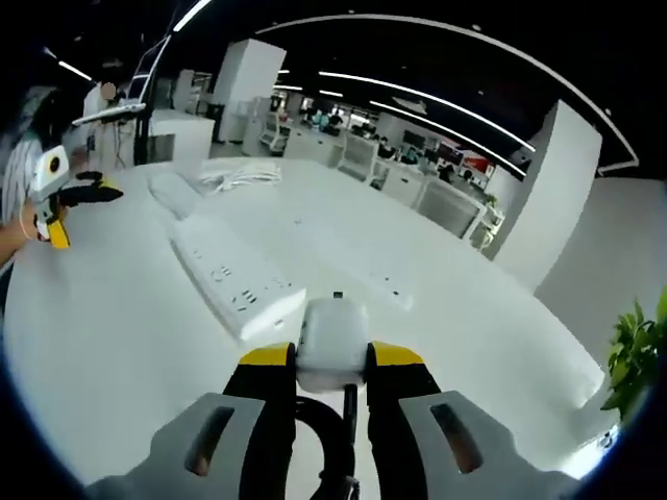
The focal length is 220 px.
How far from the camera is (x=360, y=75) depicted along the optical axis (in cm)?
352.3

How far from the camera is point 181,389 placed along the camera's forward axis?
12.7cm

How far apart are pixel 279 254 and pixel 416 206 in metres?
1.30

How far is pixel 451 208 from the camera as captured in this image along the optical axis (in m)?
1.27

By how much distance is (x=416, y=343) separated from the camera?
269 millimetres

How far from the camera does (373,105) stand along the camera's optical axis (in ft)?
13.16

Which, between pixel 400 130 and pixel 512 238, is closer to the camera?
pixel 512 238

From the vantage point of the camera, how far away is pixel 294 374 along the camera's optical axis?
79 millimetres

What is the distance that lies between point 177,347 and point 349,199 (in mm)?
620

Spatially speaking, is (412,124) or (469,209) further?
(412,124)

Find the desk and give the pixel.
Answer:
(125, 344)

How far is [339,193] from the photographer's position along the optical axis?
0.71 metres

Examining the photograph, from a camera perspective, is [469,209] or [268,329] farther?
[469,209]

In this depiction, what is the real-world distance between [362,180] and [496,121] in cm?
330.0

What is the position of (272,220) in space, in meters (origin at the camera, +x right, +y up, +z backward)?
(-0.115, 0.056, -0.412)

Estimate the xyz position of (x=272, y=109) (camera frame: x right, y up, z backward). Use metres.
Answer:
(-1.126, 2.634, -3.452)

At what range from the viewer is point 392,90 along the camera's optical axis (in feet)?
12.04

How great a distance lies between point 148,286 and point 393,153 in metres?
3.28

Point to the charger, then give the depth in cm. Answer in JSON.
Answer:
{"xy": [334, 339], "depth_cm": 10.4}
